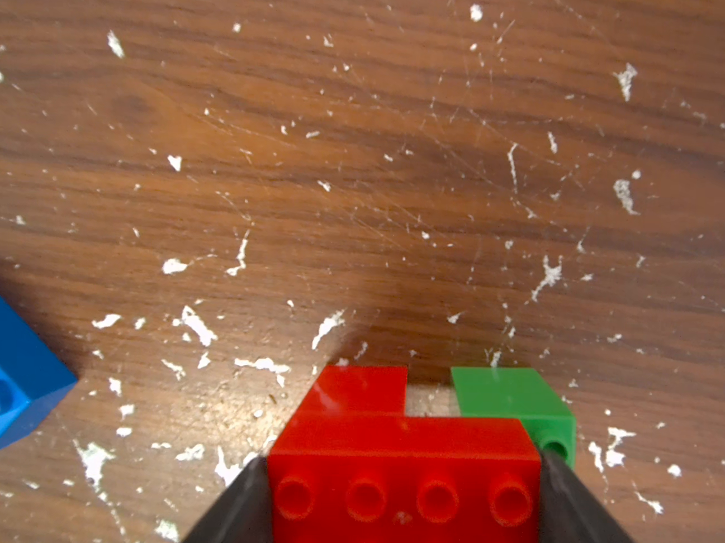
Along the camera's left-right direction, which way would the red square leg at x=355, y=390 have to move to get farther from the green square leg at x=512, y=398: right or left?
left
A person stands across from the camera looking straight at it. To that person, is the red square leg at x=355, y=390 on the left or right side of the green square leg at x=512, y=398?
right
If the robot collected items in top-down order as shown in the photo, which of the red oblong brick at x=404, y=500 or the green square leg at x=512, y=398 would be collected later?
the red oblong brick
